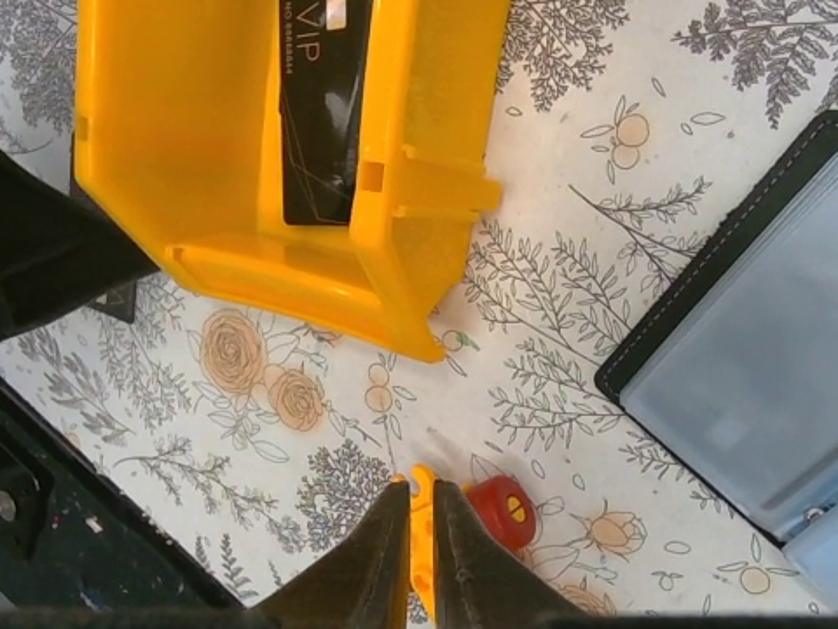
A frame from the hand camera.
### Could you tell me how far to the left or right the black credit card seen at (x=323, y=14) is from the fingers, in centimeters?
3.7 cm to the left

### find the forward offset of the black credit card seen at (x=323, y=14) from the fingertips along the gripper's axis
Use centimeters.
approximately 18.8 cm

